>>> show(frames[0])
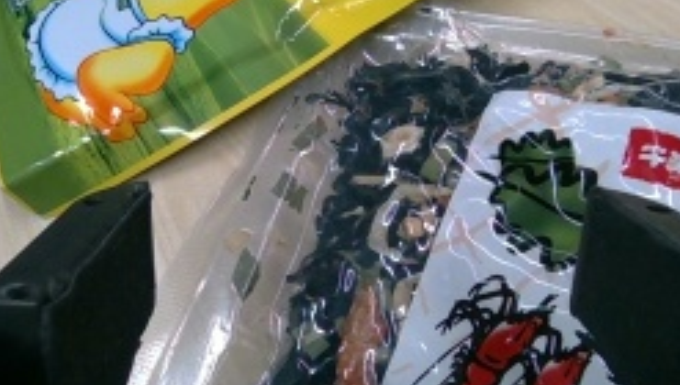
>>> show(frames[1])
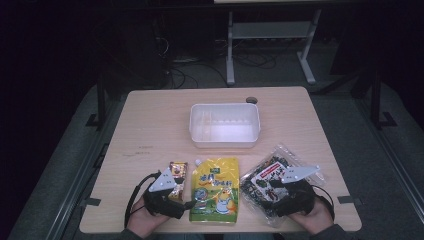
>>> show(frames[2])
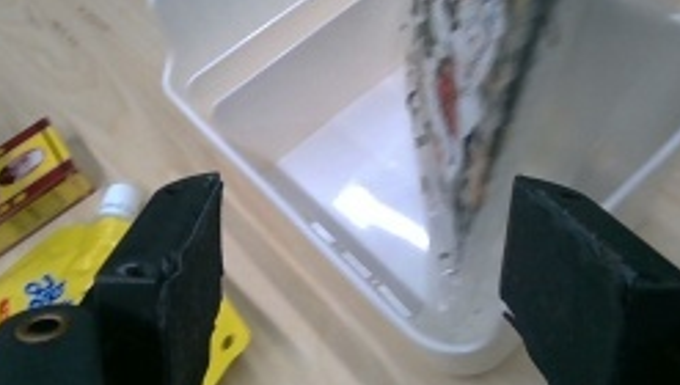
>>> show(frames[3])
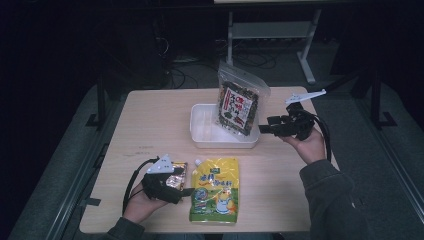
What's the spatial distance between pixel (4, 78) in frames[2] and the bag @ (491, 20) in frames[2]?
Close to 40.7 cm.
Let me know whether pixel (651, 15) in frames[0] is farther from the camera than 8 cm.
Yes.
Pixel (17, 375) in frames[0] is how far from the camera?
Looks like 6.2 cm.
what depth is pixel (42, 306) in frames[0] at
Maybe 6.1 cm.
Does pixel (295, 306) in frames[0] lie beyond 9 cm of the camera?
Yes.
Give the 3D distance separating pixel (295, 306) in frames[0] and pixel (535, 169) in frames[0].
It's about 6.5 cm.
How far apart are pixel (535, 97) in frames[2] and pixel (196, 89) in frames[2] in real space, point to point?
Just about 18.8 cm.
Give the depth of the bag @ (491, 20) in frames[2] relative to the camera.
16.6 cm from the camera.
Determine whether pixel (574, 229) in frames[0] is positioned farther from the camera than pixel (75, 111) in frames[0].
No.
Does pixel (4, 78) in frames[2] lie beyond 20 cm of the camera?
Yes.
